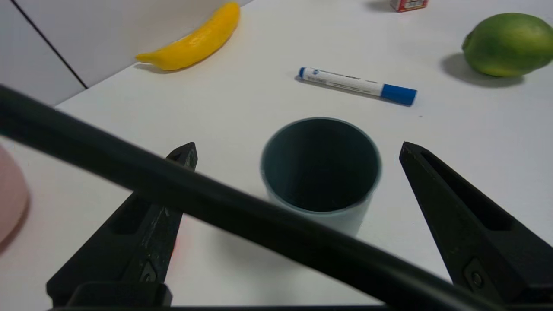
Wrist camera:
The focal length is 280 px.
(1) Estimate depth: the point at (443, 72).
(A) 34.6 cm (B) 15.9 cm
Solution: (A) 34.6 cm
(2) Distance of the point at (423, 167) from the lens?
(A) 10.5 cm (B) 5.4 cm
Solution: (A) 10.5 cm
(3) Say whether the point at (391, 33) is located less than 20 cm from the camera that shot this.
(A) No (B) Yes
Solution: (A) No
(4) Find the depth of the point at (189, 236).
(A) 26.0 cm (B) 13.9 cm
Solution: (A) 26.0 cm
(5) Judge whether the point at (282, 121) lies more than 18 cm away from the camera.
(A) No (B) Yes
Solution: (B) Yes
